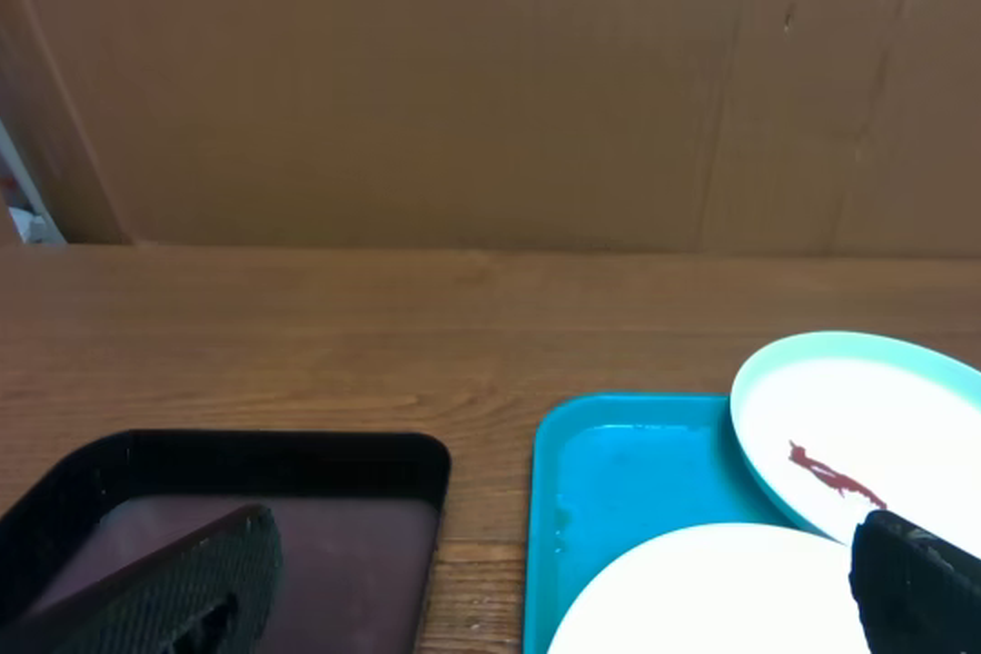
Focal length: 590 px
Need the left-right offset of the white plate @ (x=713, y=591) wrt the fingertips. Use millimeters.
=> Roughly 67 millimeters right for the white plate @ (x=713, y=591).
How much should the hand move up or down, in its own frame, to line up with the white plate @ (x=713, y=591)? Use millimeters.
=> In gripper coordinates, the vertical correction needed to align with the white plate @ (x=713, y=591) is 152 millimeters down.
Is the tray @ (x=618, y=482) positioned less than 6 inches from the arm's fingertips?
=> No
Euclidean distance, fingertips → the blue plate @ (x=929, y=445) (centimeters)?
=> That's about 34.1 centimeters.
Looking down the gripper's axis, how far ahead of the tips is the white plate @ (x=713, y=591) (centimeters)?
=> 11.7 centimeters more.
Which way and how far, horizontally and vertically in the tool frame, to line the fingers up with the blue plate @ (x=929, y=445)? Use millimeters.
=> The sideways and vertical offset from the gripper's axis to the blue plate @ (x=929, y=445) is 219 millimeters right and 147 millimeters down.
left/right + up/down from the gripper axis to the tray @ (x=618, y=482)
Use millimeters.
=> The sideways and vertical offset from the gripper's axis to the tray @ (x=618, y=482) is 29 millimeters right and 150 millimeters down.
